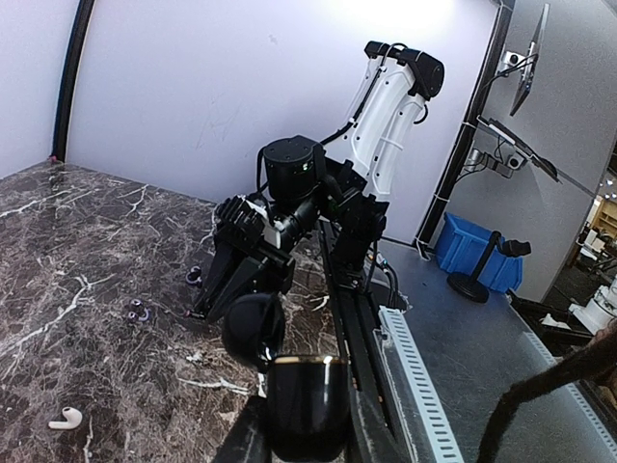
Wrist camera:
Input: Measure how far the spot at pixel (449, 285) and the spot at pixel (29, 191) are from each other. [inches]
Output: 35.8
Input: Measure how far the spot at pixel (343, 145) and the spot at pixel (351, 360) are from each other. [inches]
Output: 11.2
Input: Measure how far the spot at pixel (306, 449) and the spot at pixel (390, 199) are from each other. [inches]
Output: 31.0
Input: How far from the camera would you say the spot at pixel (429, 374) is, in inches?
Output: 15.6
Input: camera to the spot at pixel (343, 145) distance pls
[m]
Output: 0.435
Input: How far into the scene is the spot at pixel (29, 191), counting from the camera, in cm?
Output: 48.9
